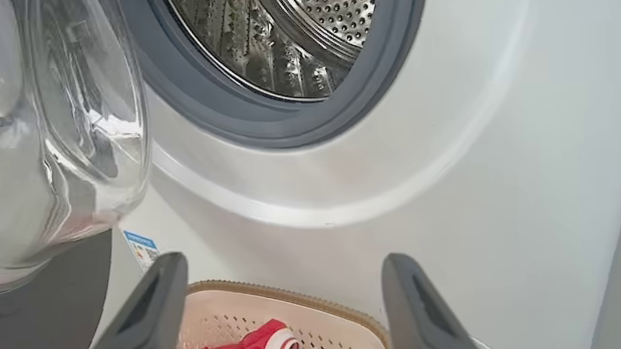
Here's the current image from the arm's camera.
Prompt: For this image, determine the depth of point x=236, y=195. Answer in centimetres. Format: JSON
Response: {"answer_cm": 50.5}

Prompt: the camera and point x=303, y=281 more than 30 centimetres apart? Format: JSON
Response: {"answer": true}

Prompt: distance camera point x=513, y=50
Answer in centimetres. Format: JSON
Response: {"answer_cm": 29.4}

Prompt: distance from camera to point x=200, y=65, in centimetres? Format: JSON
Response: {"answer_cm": 50.7}

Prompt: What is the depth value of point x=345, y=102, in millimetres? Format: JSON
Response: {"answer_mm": 378}

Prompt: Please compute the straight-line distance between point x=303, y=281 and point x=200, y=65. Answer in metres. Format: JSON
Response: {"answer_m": 0.250}

